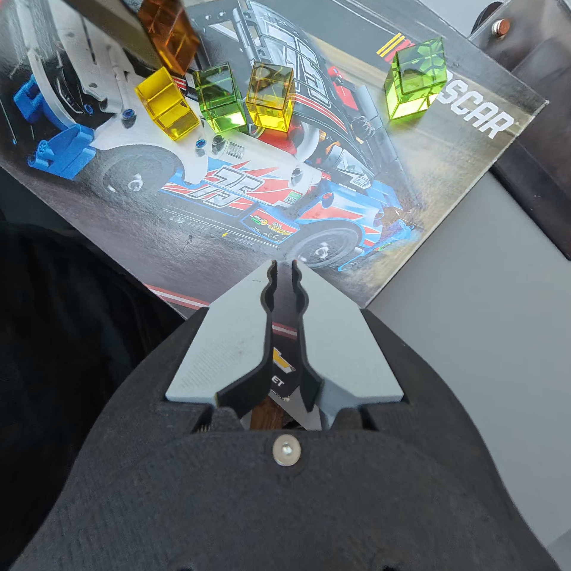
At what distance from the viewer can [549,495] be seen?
239 millimetres

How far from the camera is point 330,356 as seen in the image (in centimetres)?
7.5

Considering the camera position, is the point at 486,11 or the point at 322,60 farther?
the point at 486,11

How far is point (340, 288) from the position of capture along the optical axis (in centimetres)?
17.2

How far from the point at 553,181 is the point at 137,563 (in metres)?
0.339

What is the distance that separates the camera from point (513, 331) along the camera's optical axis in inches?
9.06

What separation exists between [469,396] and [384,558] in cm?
27.1

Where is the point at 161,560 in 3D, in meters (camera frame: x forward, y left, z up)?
(0.037, 0.019, -0.042)

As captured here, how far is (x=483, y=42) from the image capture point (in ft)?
0.635

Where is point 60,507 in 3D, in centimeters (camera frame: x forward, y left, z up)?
(4.5, 4.2, -4.2)

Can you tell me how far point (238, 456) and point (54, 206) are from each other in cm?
23.9

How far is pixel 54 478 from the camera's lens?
0.149 m

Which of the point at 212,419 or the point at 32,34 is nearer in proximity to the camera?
the point at 212,419

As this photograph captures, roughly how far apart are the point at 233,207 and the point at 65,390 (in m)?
0.175

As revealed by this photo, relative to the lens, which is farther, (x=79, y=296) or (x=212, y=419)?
(x=79, y=296)

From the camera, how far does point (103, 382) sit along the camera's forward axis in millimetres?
187

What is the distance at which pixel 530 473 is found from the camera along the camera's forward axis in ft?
0.784

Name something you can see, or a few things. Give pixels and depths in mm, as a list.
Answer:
- held amber cube (168,34): 151 mm
- lone green cube (417,77): 133 mm
- grey table (463,371): 237 mm
- box (216,247): 180 mm
- screw (501,27): 188 mm
